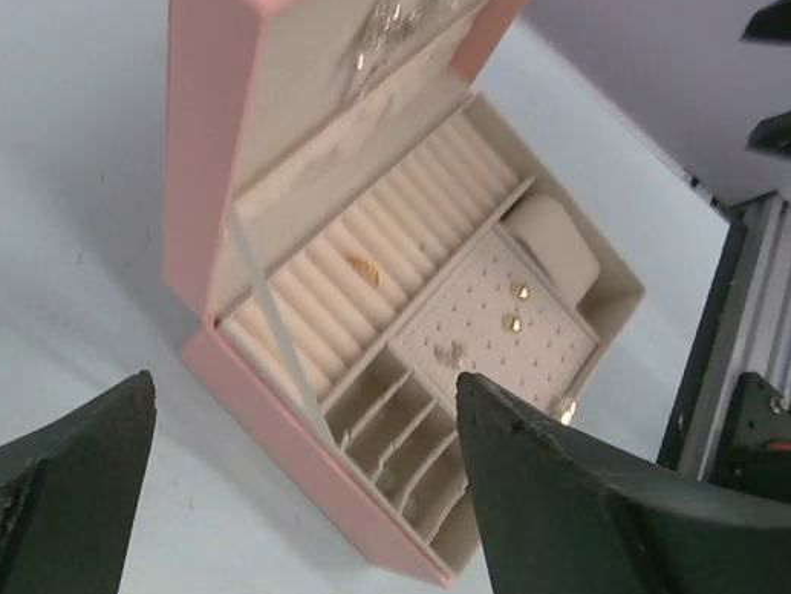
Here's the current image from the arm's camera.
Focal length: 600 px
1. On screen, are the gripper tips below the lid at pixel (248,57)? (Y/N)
Y.
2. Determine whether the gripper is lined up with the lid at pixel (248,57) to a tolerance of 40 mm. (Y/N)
N
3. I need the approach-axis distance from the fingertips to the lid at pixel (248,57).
The lid at pixel (248,57): 4 cm.
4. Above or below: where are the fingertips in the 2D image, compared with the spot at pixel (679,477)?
The fingertips appear above the spot at pixel (679,477) in the 2D image.
